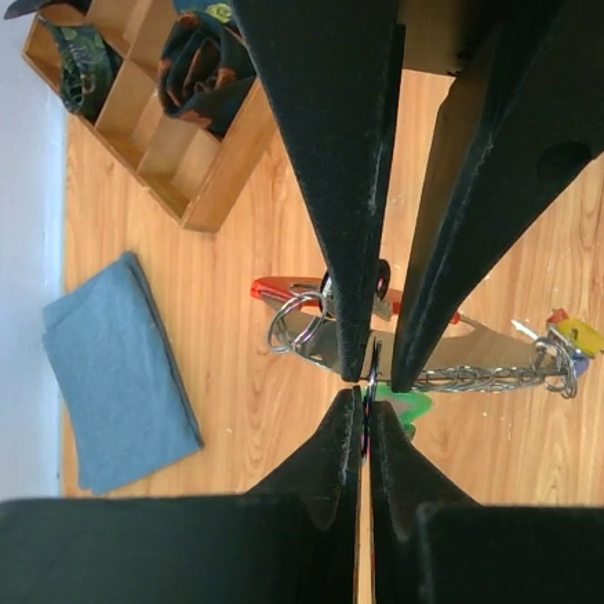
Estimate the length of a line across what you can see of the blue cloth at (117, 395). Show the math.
Actual size ≈ 23.5 cm
Edges: (80, 287), (145, 474)
Apparent size = √((145 − 80)² + (474 − 287)²) = 198 px
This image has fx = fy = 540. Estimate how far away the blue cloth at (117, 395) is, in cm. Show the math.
Distance from the camera = focal length × actual size ÷ apparent size = 540 × 23.5 ÷ 198 = 64.1 cm
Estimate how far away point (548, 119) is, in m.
0.07
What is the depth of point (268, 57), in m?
0.07
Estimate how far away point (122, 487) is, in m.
0.64
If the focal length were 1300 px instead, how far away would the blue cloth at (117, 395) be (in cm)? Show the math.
Distance from the camera = focal length × actual size ÷ apparent size = 1300 × 23.5 ÷ 198 = 154.3 cm
